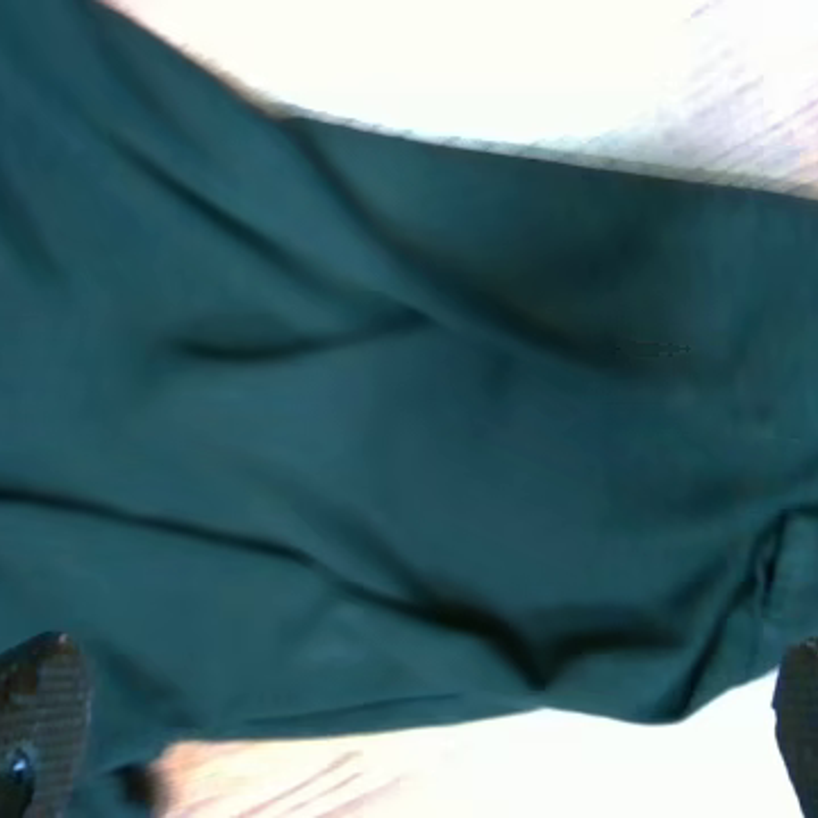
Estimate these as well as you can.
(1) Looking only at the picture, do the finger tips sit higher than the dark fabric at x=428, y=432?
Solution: no
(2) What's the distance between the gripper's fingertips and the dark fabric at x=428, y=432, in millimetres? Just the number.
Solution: 205
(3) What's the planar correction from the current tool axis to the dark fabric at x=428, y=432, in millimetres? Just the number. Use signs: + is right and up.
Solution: [-2, -62]
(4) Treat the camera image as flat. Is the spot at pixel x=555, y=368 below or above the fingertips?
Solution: above
